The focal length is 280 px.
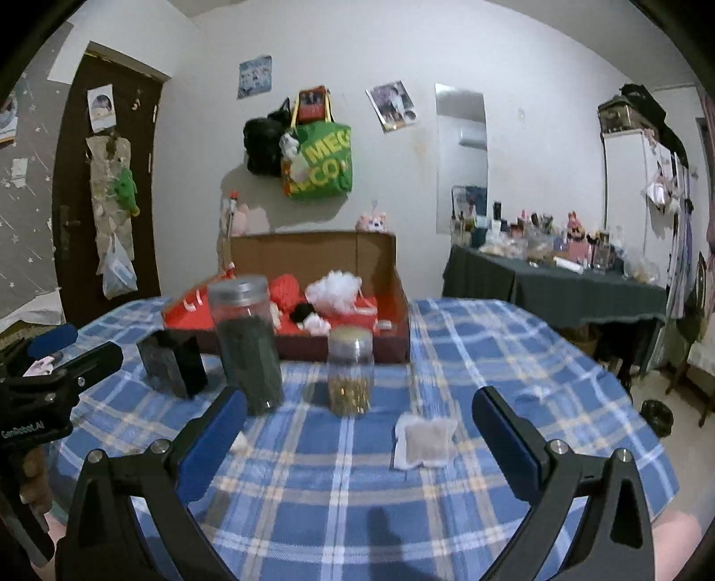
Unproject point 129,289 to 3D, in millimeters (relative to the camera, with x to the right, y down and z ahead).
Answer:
(-1172, -105, 1038)

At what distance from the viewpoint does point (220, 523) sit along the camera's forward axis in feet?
0.412

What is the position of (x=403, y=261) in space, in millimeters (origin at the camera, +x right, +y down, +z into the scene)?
(241, -261, 1428)

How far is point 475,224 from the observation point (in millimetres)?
1234

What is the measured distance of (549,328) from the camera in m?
0.366

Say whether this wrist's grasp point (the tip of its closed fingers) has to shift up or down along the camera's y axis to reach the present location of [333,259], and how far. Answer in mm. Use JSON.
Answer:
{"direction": "up", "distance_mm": 139}

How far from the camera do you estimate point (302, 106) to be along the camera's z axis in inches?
41.56

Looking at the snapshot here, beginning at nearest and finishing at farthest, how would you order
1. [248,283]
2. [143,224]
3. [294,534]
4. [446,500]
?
[294,534] → [446,500] → [248,283] → [143,224]

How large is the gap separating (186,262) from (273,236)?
1265mm

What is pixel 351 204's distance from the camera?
1.326 meters

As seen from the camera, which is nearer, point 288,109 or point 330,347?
point 330,347

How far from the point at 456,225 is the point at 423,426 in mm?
1345

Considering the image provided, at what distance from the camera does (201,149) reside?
119.9 cm

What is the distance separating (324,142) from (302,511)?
129.8cm

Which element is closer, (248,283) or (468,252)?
(248,283)

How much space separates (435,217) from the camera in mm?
1341

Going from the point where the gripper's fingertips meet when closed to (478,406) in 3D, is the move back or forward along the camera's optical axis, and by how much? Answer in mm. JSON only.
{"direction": "back", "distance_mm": 31}

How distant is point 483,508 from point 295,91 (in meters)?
1.684

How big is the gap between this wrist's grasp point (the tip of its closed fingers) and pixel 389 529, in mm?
106

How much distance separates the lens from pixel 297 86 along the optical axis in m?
1.087

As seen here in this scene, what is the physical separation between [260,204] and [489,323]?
1.301 m

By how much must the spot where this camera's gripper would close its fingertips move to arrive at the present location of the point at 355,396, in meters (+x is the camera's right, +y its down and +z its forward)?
(-0.004, 0.041, 0.111)

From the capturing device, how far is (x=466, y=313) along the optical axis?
1.592ft

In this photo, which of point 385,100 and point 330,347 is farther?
point 385,100

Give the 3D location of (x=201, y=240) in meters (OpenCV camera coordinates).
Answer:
(-0.921, -0.412, 1.388)

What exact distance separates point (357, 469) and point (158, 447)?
0.531 feet

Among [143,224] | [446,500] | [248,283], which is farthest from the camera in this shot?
[143,224]
